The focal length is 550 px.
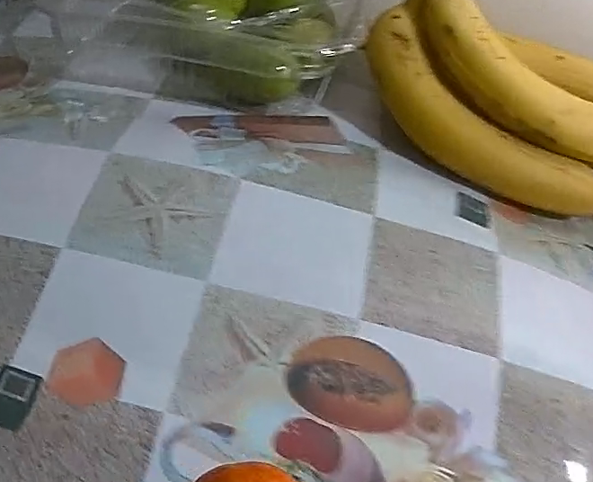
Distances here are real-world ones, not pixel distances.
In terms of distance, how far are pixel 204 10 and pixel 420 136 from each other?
15.6cm

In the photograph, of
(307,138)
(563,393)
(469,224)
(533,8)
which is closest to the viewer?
(563,393)

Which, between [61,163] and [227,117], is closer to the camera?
[61,163]

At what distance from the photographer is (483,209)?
295 millimetres

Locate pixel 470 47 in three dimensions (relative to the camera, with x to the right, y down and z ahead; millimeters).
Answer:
(94, -110, 282)

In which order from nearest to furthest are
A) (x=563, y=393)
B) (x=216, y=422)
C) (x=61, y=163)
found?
1. (x=216, y=422)
2. (x=563, y=393)
3. (x=61, y=163)

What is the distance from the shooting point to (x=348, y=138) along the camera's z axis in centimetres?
31.6

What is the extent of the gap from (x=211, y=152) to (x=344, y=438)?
159 mm

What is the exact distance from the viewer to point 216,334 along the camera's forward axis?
0.217m

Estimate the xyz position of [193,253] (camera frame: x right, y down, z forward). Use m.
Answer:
(-0.045, 0.005, 0.240)

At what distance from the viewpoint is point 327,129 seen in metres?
0.316

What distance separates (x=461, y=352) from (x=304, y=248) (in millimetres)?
84

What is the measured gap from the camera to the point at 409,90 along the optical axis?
0.295m

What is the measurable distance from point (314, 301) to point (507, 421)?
0.320 ft

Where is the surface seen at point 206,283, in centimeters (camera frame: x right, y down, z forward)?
(-3.8, 1.8, 23.1)

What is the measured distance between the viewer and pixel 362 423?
0.204 meters

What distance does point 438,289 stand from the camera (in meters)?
0.251

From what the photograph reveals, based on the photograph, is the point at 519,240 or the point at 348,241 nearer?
the point at 348,241

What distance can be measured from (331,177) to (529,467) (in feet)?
0.551

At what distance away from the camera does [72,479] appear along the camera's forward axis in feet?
0.555

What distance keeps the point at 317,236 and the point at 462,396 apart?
9.7cm

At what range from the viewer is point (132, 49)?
328mm
